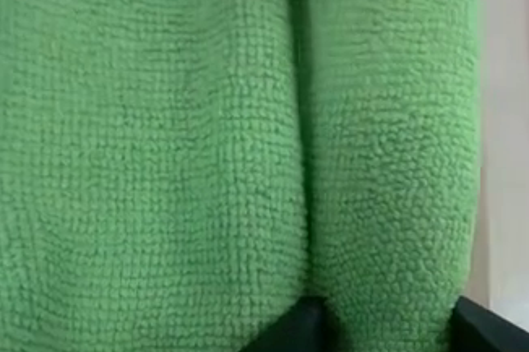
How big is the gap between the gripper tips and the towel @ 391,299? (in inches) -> 0.5 in
